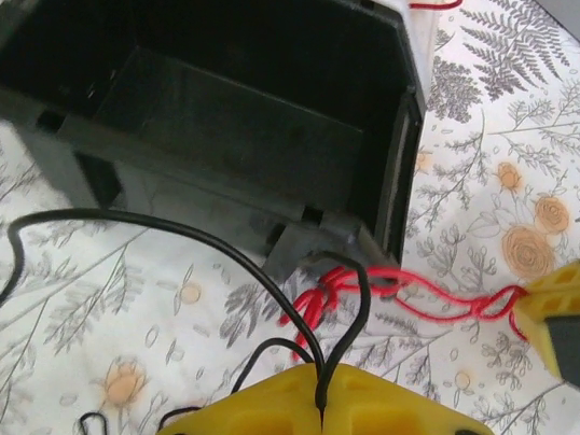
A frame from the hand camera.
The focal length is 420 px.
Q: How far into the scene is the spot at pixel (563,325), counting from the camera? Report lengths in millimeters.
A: The depth is 165mm.
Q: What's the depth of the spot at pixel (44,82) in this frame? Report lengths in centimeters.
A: Close to 17.7cm.
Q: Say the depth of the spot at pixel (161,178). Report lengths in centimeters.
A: 14.1cm from the camera.
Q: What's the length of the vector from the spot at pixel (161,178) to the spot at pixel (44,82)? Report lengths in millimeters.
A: The distance is about 79mm.
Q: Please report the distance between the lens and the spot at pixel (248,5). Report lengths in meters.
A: It's 0.207m away.
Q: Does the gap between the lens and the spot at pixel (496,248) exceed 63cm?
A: No
